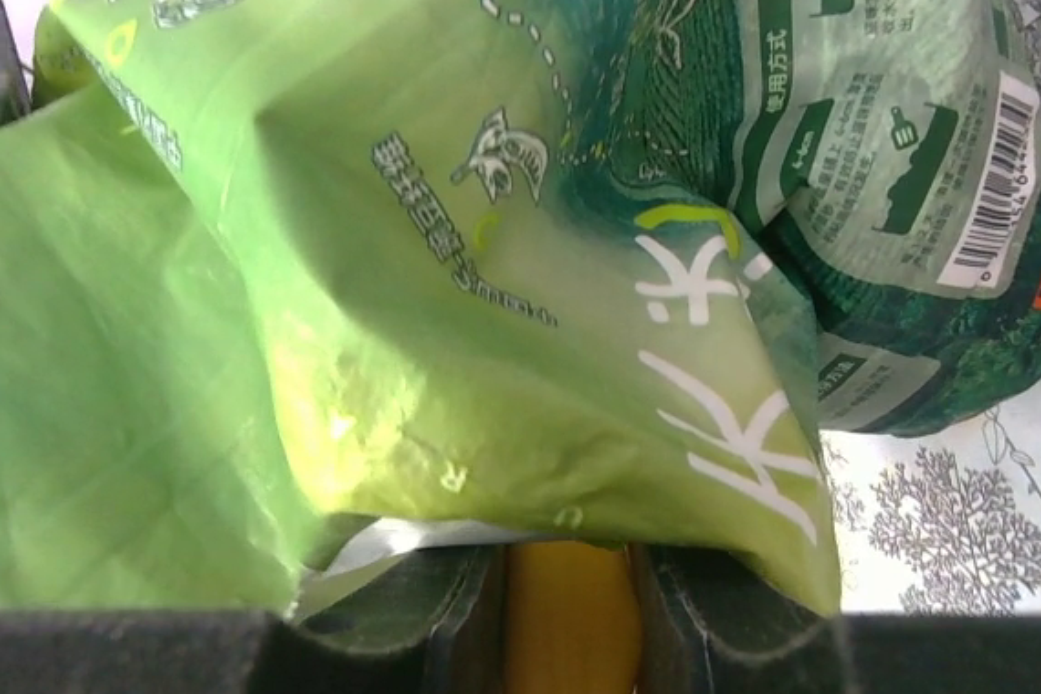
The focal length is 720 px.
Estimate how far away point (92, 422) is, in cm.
11.3
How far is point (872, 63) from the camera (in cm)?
12.7
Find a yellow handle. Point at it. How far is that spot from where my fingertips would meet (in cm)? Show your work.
Where the fingertips would meet: pixel (576, 484), depth ≈ 14.9 cm
Yellow handle: pixel (572, 612), depth ≈ 10.1 cm
Forward = object depth - fingertip depth = 10.1 - 14.9 = -4.8 cm
Right of the fingertips ≈ 0.0 cm
Down from the fingertips ≈ 1.2 cm
Distance = sqrt(forward^2 + right^2 + down^2) = sqrt((-4.8)^2 + 0.0^2 + 1.2^2) = 4.9 cm
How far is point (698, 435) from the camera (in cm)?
9.3
